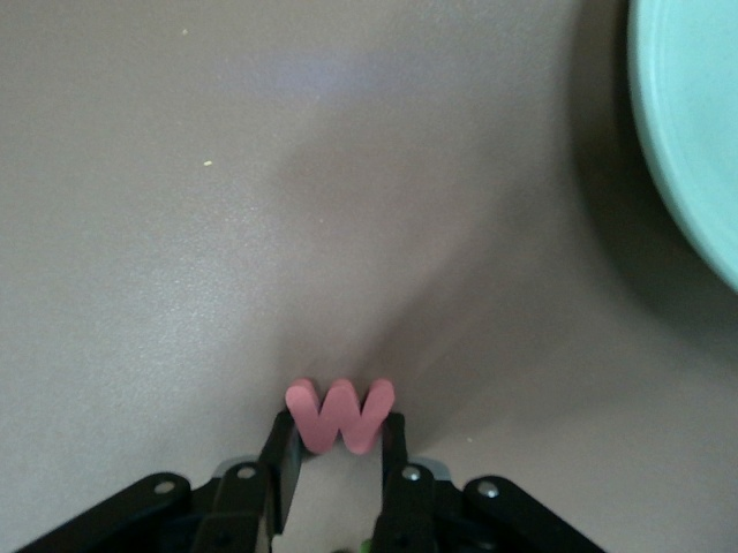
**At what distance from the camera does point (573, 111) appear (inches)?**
About 5.6in.

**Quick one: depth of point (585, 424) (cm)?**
About 15.8cm.

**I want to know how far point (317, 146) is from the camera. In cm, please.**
About 14.5cm.

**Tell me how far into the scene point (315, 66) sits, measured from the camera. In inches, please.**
About 5.6in.

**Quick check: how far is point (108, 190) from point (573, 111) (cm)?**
About 15.4cm.

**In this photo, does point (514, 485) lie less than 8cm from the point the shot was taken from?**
Nope.

